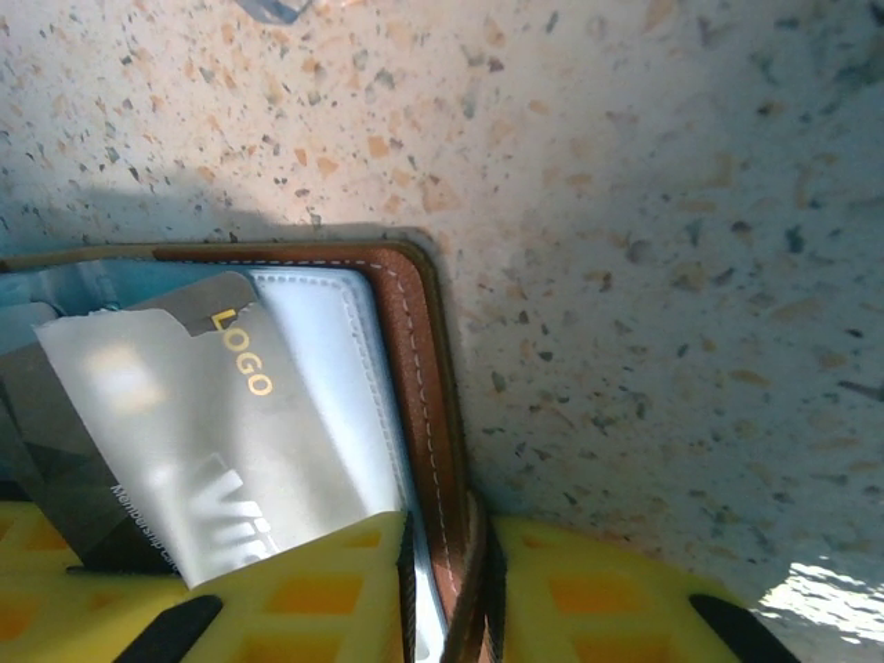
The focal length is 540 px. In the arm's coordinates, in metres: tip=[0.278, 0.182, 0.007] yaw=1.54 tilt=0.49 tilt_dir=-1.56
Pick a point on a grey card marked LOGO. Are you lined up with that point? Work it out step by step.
Grey card marked LOGO: pixel (195, 442)
Where the gripper would land: (452, 537)
Gap right in the image ≈ -0.043 m
Gap up in the image ≈ 0.014 m
Image right, in the arm's axes = (cos(yaw), sin(yaw)) = (cos(1.54), sin(1.54)) = (0.031, 1.000)
Image up, in the arm's axes = (-sin(yaw), cos(yaw)) = (-1.000, 0.031)
Move = gap right × image right + gap up × image up = -0.043 × (0.031, 1.000) + 0.014 × (-1.000, 0.031) = (-0.015, -0.043) m
Target = tip + move = (0.278, 0.182) + (-0.015, -0.043) = (0.263, 0.139) m
Distance to move = √((-0.015)² + (-0.043)²) = 0.046 m
Lined up (within 0.02 m)? 0.046 ≥ 0.02, so no
